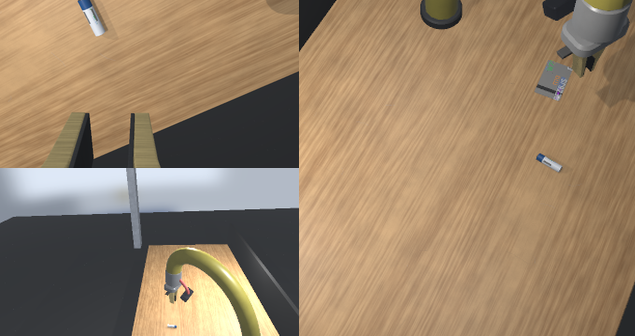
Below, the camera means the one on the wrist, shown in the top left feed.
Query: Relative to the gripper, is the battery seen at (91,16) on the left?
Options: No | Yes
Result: Yes
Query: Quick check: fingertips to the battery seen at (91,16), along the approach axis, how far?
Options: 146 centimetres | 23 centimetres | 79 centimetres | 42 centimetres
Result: 23 centimetres
